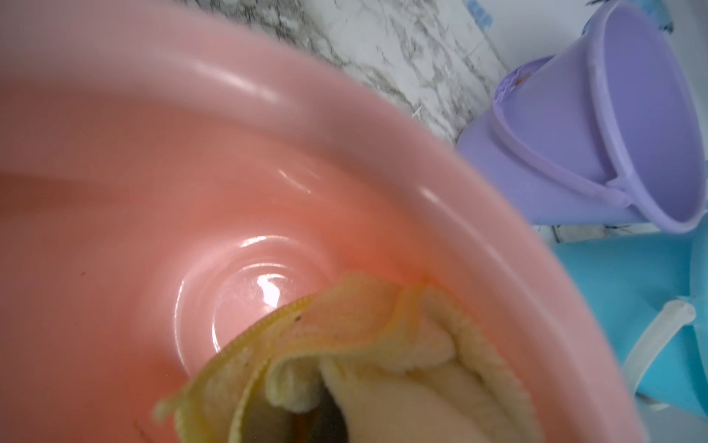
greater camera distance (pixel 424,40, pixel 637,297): pixel 424,40
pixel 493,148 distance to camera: 28.9 cm
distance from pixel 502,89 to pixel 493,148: 6.1 cm
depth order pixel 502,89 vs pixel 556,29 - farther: pixel 556,29
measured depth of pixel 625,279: 28.7 cm
